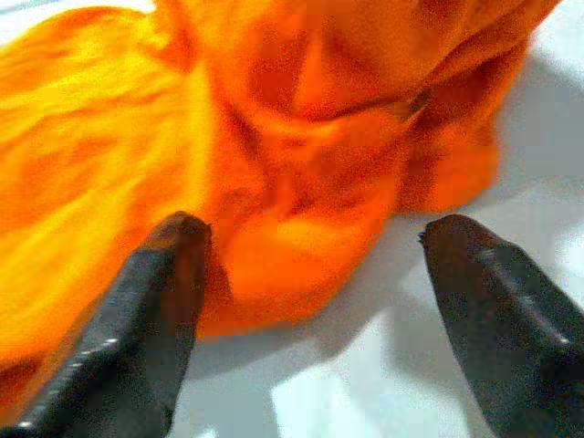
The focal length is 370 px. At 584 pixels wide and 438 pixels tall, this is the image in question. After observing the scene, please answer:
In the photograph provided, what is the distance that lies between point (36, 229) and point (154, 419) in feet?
0.288

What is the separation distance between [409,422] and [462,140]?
0.098 metres

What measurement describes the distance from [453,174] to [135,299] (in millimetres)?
119

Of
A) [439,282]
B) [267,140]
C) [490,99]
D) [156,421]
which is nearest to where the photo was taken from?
[156,421]

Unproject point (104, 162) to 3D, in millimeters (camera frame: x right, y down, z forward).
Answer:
(-68, -19, 135)

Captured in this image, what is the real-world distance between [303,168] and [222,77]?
36mm

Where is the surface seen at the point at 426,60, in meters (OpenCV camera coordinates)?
(0.037, -0.042, 0.100)

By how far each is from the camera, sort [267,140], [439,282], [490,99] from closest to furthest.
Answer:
[439,282] < [267,140] < [490,99]

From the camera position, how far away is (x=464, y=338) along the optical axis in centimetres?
7.8

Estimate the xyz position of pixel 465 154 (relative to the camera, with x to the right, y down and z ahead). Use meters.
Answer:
(0.067, -0.023, 0.140)

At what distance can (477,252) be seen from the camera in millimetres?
73

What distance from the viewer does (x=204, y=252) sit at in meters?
0.092

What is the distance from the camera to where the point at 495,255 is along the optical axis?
70 millimetres

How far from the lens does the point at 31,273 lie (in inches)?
4.27

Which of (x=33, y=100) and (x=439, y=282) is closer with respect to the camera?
(x=439, y=282)

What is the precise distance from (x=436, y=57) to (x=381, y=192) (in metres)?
0.042

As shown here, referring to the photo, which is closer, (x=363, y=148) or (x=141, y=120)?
(x=363, y=148)

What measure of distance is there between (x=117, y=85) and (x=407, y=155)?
0.424 feet

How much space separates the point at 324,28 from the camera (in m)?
0.096

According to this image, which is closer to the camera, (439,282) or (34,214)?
(439,282)

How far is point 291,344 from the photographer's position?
11.6 centimetres

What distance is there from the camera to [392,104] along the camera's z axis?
114 mm

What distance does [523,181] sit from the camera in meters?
0.150
